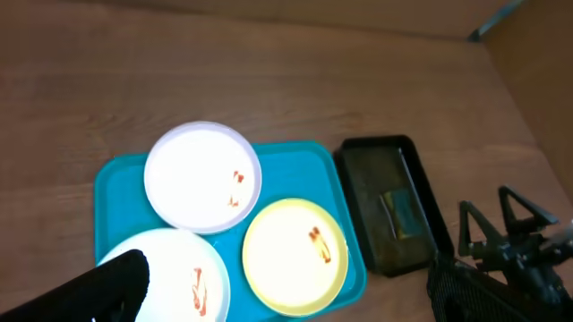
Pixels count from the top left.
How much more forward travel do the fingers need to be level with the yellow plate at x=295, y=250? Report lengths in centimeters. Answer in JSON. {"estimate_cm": 31.2}
